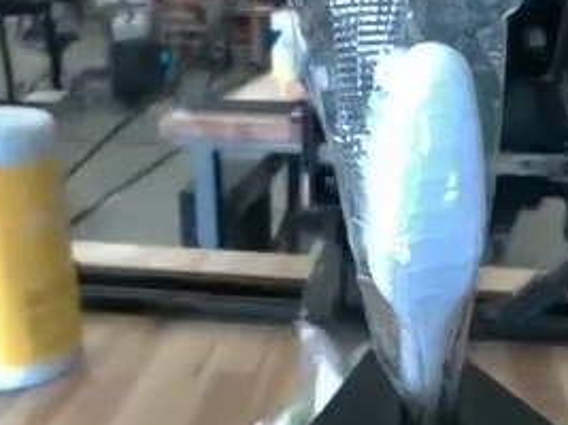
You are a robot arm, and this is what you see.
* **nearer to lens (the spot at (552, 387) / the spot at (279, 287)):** The spot at (552, 387).
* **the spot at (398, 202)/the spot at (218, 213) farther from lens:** The spot at (218, 213).
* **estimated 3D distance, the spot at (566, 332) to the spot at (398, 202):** 65.9 centimeters.
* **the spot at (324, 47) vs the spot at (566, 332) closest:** The spot at (324, 47).
